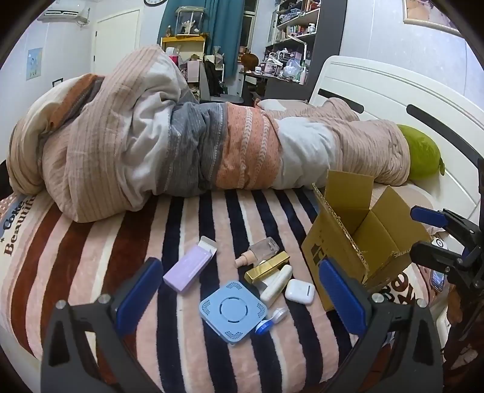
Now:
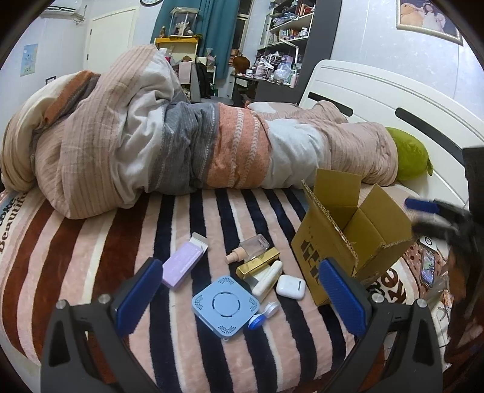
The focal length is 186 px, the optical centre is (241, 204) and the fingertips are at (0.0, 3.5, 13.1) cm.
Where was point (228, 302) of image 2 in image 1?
[236, 307]
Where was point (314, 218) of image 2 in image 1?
[325, 222]
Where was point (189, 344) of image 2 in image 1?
[196, 348]
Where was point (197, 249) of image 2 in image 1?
[205, 253]
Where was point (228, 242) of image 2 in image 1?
[237, 245]
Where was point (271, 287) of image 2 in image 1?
[279, 292]
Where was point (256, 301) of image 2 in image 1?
[264, 306]
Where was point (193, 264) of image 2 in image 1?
[201, 269]
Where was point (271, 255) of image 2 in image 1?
[281, 259]
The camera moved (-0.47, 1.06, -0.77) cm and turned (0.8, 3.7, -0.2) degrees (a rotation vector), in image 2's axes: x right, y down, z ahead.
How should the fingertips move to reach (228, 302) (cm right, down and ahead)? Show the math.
In image 1: (236, 307)
Lens distortion: too large to triangulate
Depth ≈ 24.7 cm
Right of the camera ≈ -2.0 cm
Down from the camera ≈ 14.6 cm
From the fingertips = (right, down, depth) − fingertips = (-2.0, 14.6, 24.7) − (0.0, 3.5, 13.1) = (-2.0, 11.1, 11.6) cm
Is that point where the fingertips would close? no
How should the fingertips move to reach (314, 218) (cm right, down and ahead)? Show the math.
In image 1: (325, 222)
Lens distortion: small
With the camera's turn undone = (325, 222) rotated by (-0.8, -3.7, 0.2) degrees = (311, 224)
Disparity in y = 224 − 218 = 6 px, too small to triangulate
Depth ≈ 30.5 cm
Right of the camera ≈ 12.6 cm
Down from the camera ≈ 2.4 cm
From the fingertips = (right, down, depth) − fingertips = (12.6, 2.4, 30.5) − (0.0, 3.5, 13.1) = (12.6, -1.1, 17.4) cm
Is that point where the fingertips would close? no
